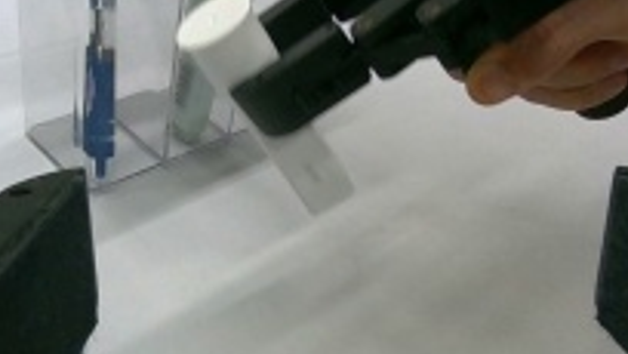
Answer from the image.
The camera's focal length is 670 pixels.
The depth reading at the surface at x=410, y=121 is 15.9 inches.
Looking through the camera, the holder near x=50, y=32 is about 10.6 inches away.
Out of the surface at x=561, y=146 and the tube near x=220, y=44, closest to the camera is the tube near x=220, y=44.
